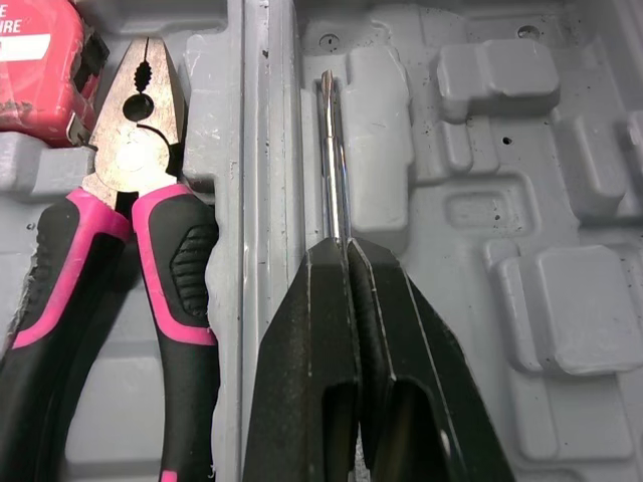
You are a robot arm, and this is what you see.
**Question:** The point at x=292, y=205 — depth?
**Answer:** It's about 4.1 inches away.

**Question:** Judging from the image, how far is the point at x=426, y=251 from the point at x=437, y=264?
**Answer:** They're about 0.2 inches apart.

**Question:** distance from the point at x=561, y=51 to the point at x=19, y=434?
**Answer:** Straight line: 7.6 inches.

